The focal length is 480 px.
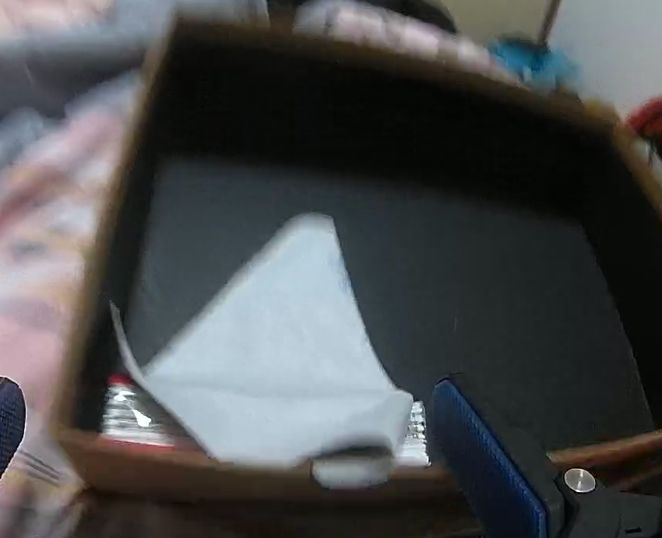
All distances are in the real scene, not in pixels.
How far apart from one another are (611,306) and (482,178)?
0.13 meters

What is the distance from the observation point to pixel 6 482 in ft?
0.34

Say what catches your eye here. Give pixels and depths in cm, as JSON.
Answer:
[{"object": "white folded cloth", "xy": [284, 350], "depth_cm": 19.5}, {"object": "brown cardboard box", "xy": [97, 257], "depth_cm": 12.3}]

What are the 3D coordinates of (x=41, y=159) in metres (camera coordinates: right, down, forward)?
(-0.165, -0.063, 0.235)

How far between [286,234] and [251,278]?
0.03 meters

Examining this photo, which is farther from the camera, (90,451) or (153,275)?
(153,275)

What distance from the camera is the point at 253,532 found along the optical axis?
13.9 centimetres

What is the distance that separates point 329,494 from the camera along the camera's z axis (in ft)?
0.43

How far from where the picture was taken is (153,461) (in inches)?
4.05

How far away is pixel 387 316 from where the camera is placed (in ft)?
0.74

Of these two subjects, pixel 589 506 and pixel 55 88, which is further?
pixel 55 88

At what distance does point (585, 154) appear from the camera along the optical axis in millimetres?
315

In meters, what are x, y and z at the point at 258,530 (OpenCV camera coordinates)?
(-0.020, 0.086, 0.140)

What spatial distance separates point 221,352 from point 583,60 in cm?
244.0

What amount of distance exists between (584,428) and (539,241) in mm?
127

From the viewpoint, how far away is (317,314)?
0.21 metres

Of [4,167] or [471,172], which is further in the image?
[471,172]

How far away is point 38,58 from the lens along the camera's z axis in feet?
0.82
